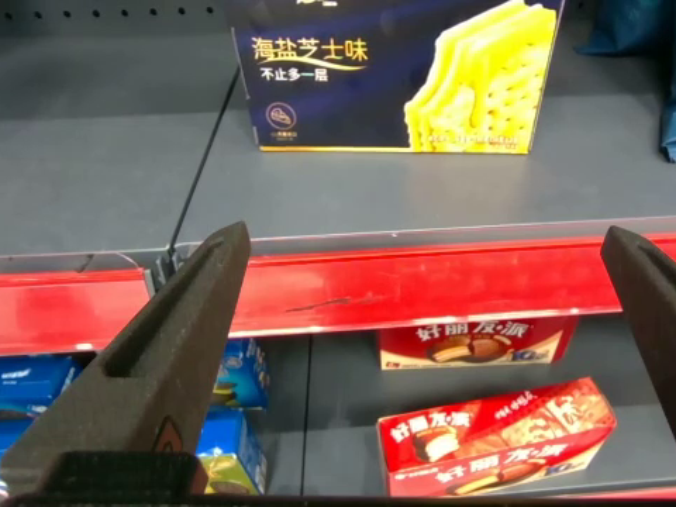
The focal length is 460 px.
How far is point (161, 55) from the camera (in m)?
0.39
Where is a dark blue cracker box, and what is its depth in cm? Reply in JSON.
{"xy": [14, 385], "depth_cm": 51.3}
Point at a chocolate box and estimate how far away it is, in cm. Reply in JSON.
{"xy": [521, 340], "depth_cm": 63.1}
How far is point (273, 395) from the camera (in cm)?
64.1
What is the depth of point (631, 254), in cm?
11.3
